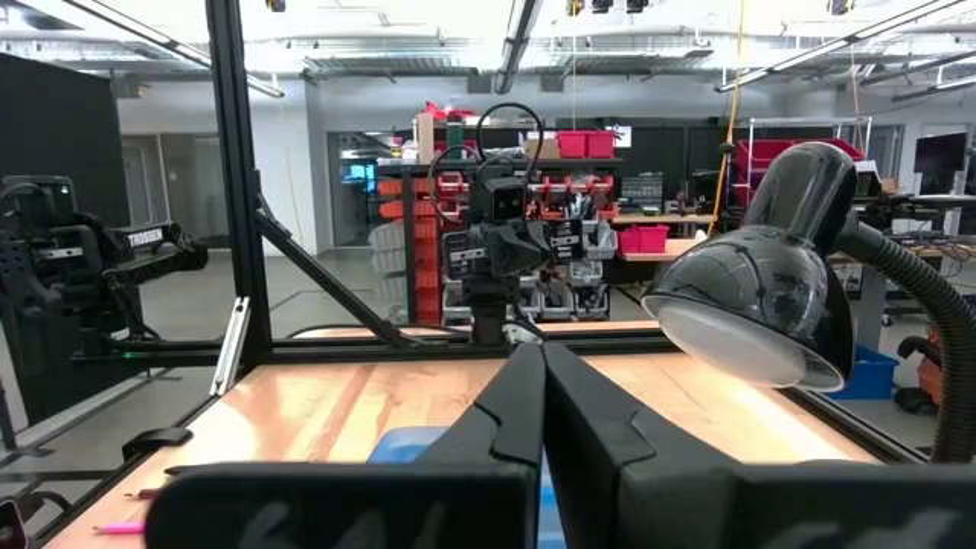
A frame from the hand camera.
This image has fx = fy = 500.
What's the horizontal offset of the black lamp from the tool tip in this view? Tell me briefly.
About 5.4 in right, I think.
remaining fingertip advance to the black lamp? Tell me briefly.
6.5 in ahead.
